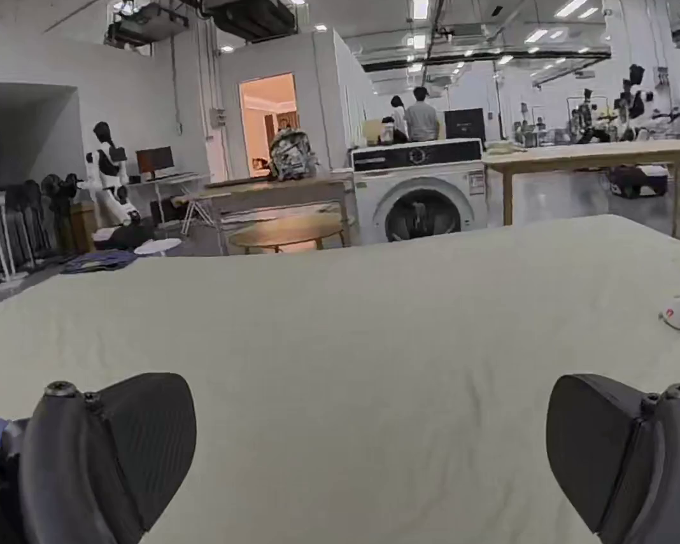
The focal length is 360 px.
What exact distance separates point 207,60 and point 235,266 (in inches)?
248.13

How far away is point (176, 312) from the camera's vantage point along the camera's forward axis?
31.33 inches

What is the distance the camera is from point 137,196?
5.20 m

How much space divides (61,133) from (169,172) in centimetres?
214.2

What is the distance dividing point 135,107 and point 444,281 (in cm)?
620.2

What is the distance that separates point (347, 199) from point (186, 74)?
222.78 inches

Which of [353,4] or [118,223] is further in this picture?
[353,4]

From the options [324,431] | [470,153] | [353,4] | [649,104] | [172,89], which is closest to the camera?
[324,431]

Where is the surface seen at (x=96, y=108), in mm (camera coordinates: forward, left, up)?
(4273, 3731, 2246)

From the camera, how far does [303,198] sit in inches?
69.29

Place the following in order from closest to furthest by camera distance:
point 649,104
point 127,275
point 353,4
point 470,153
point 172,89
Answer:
point 127,275 → point 470,153 → point 649,104 → point 172,89 → point 353,4

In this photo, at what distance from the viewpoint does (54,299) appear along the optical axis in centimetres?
88.7

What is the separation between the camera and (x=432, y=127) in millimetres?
5190

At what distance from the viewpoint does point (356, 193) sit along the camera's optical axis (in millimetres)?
1596

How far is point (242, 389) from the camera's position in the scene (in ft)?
1.69

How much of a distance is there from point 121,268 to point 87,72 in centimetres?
498.3

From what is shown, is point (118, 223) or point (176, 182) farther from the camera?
point (176, 182)

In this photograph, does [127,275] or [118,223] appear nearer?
[127,275]

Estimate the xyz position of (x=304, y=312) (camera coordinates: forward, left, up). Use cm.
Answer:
(73.8, 7.2, -8.4)

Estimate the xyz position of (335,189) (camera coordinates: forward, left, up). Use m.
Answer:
(1.713, 0.025, 0.394)

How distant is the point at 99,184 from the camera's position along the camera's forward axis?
3409 millimetres

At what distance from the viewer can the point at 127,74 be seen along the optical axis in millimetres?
4726

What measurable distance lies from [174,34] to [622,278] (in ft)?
23.63
